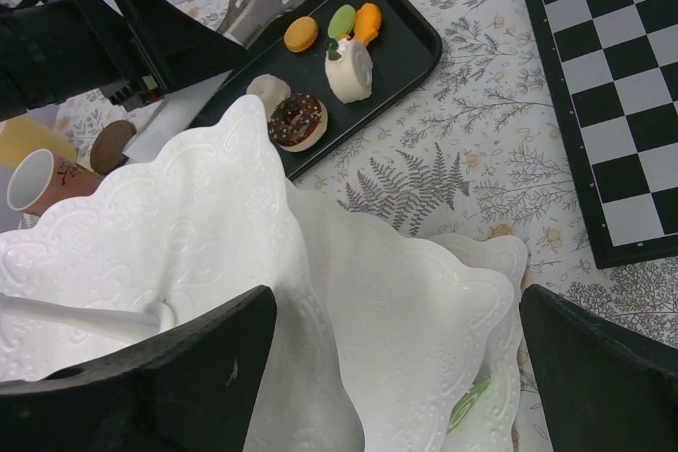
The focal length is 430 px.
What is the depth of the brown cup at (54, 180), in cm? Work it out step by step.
Actual size ≈ 7.5 cm
Edges: (38, 215), (66, 158)
Size in pixels = √((66 - 38)² + (215 - 158)²) = 64 px
Depth = focal length × actual size / size in pixels = 430 × 7.5 / 64 = 50.4 cm
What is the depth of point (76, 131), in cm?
70.4
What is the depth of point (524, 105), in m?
0.42
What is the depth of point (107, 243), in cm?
18.2
